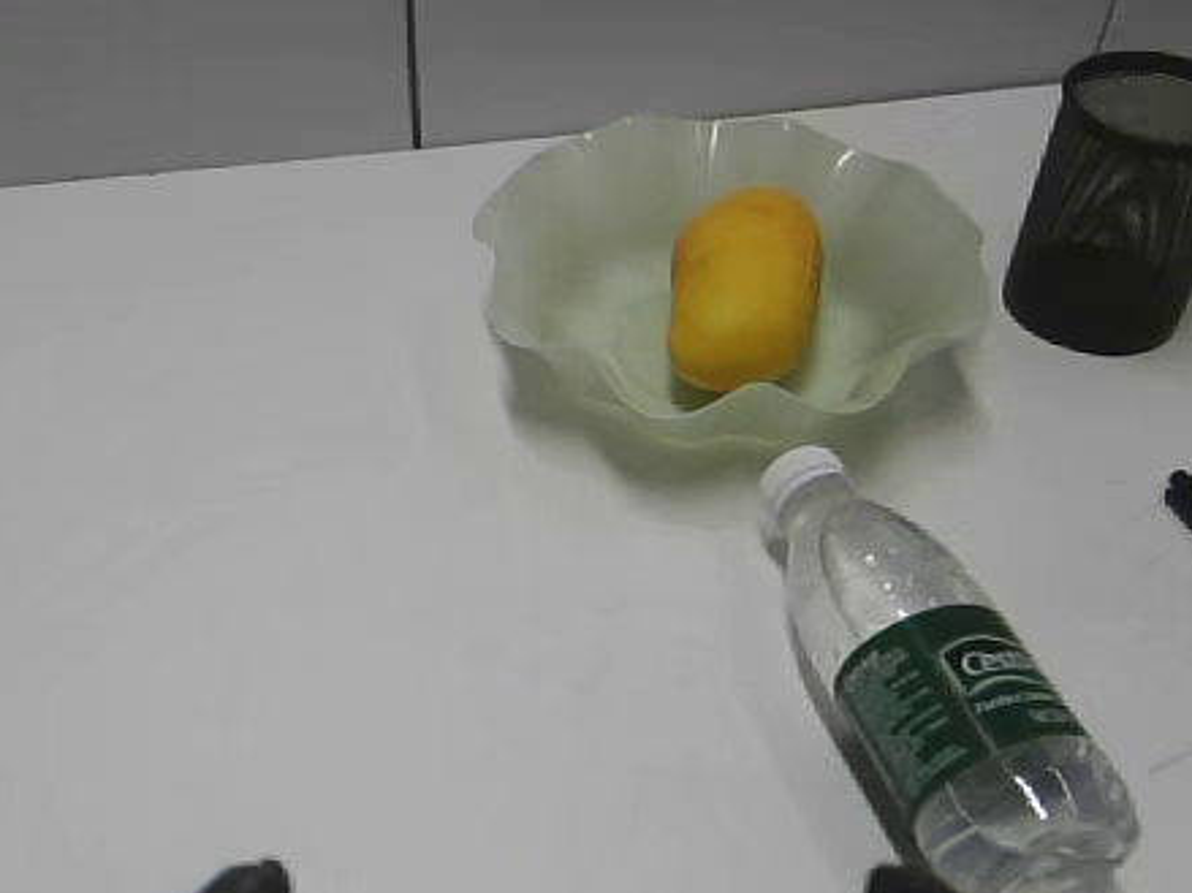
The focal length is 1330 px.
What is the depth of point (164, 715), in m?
0.44
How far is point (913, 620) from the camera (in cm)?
40.7
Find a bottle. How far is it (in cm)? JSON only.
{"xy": [948, 693], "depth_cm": 38.8}
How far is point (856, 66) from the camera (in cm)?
73.4
